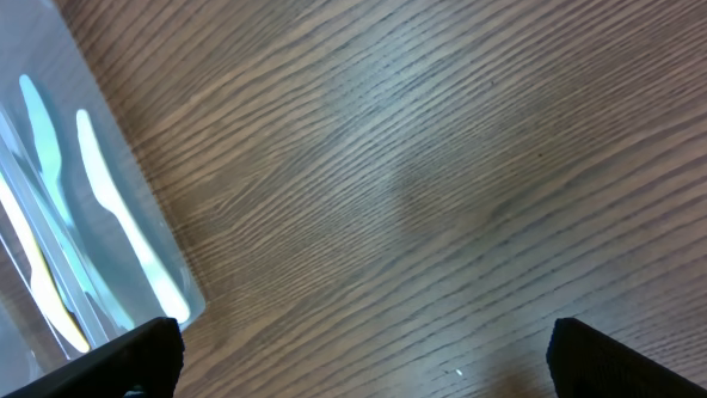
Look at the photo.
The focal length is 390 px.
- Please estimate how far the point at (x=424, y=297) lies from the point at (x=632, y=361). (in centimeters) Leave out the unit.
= 19.7
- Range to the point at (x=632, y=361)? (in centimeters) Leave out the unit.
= 6.7
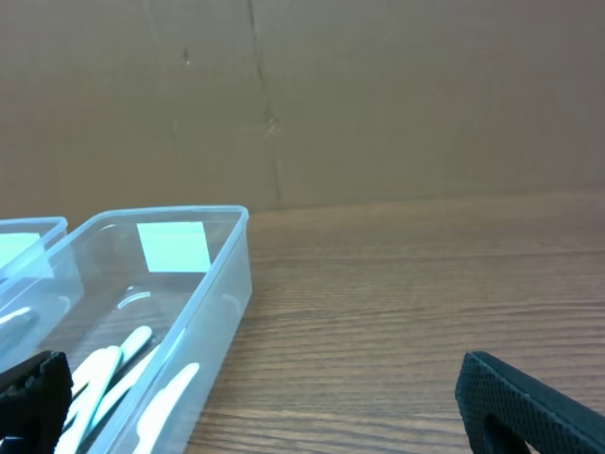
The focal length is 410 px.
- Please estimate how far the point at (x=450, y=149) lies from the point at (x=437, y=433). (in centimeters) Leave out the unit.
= 40.2
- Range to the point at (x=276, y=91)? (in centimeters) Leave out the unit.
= 56.1
